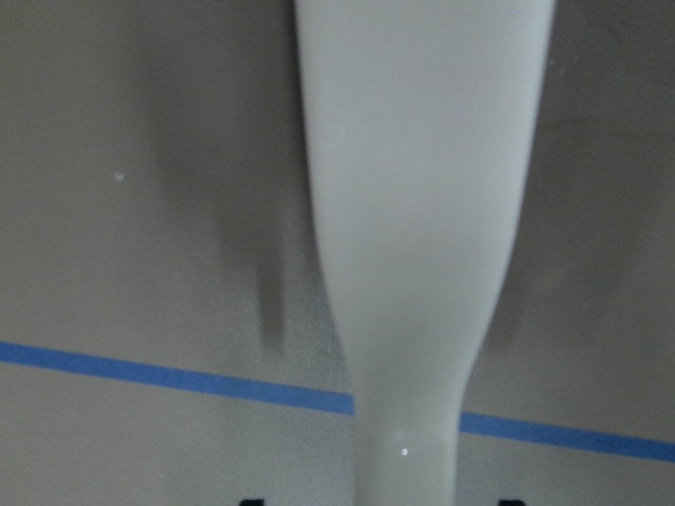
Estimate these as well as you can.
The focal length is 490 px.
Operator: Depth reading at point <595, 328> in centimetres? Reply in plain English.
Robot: From the lens, point <595, 328> is about 15.8 cm away.
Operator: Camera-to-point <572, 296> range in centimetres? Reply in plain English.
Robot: From the look of it, point <572, 296> is 15.3 cm from the camera.
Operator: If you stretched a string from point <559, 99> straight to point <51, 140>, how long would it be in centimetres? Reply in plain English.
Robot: A string stretched from point <559, 99> to point <51, 140> would measure 14.1 cm.
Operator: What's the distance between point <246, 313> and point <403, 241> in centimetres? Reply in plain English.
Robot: The Euclidean distance from point <246, 313> to point <403, 241> measures 7.3 cm.
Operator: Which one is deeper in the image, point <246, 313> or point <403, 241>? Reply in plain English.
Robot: Ranking point <403, 241> and point <246, 313> by depth, the farther comes out as point <246, 313>.
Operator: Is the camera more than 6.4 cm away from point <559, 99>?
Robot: Yes
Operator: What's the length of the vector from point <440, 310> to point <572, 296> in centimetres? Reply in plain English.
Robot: Point <440, 310> and point <572, 296> are 5.8 cm apart.
